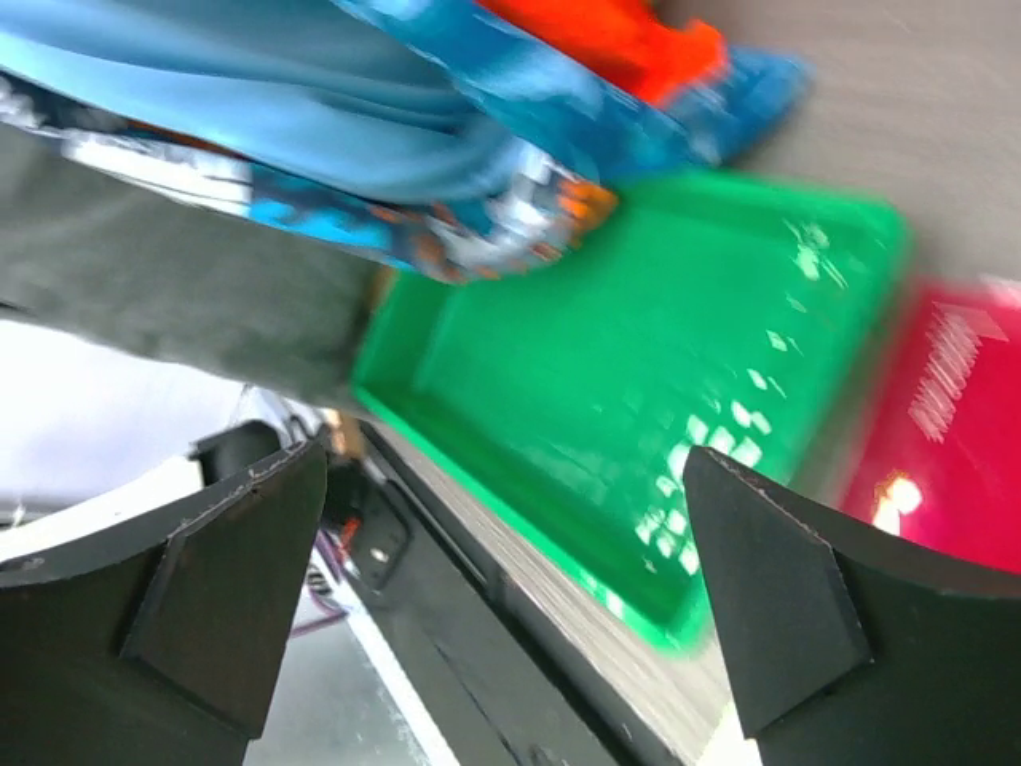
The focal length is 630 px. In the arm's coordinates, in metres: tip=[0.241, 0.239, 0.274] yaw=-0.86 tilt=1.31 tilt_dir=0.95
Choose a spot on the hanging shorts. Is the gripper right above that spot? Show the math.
Hanging shorts: pixel (401, 144)
Where the gripper would land: (825, 539)
Error right in the picture ≈ -0.155 m
Error up in the picture ≈ 0.230 m
Picture right, in the arm's axes = (cos(yaw), sin(yaw)) = (cos(-0.86), sin(-0.86)) = (0.652, -0.758)
Picture up, in the arm's axes = (-sin(yaw), cos(yaw)) = (0.758, 0.652)
Move = error right × picture right + error up × picture up = -0.155 × (0.652, -0.758) + 0.230 × (0.758, 0.652) = (0.073, 0.267) m
Target = tip + move = (0.241, 0.239) + (0.073, 0.267) = (0.314, 0.506) m
Distance to move = √(0.073² + 0.267²) = 0.277 m
Lined up (within 0.02 m)? 0.277 ≥ 0.02, so no
